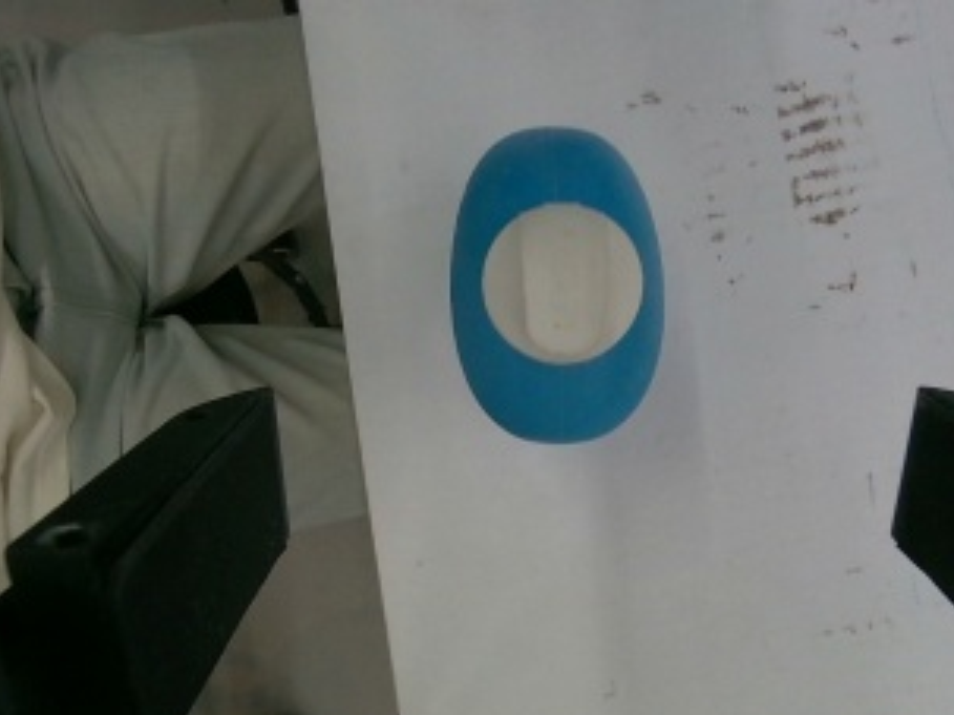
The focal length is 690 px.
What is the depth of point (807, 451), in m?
0.326
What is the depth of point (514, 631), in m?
0.325
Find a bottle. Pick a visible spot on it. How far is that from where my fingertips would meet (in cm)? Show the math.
Where the fingertips would meet: at (578, 416), depth: about 11.2 cm
Bottle: at (562, 303), depth: about 13.2 cm
Ahead = object depth - fingertip depth = 13.2 - 11.2 = 2.0 cm
Right of the fingertips: about -0.2 cm
Down from the fingertips: about -2.1 cm
Distance = sqrt(ahead^2 + right^2 + down^2) = sqrt(2.0^2 + (-0.2)^2 + (-2.1)^2) = 2.9 cm
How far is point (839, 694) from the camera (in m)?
0.322
